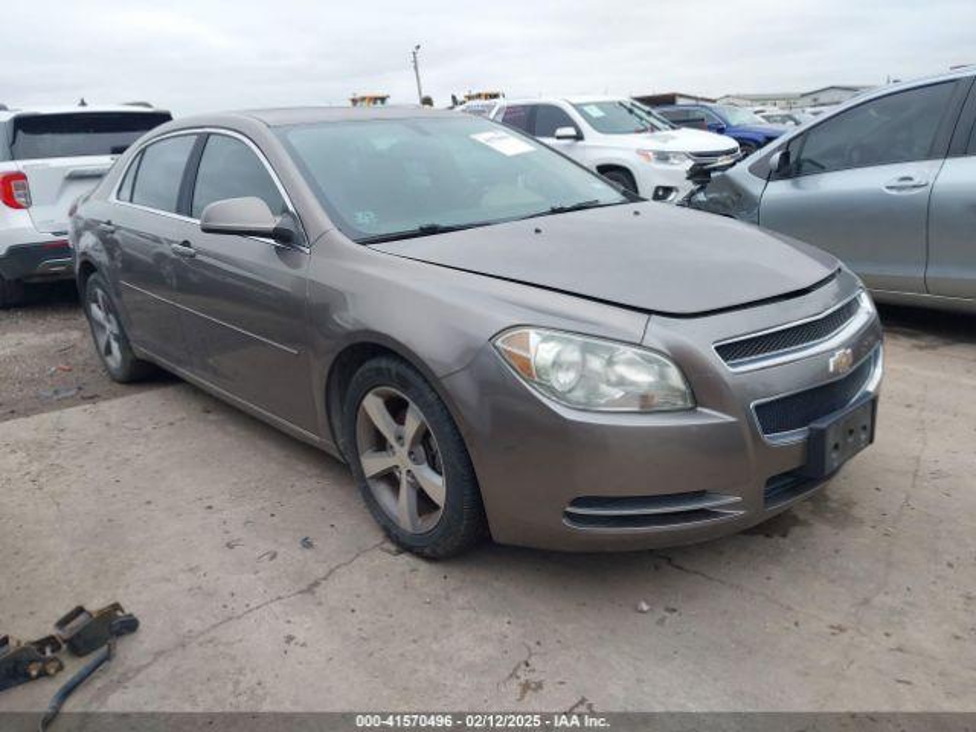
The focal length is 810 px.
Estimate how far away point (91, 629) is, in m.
2.471
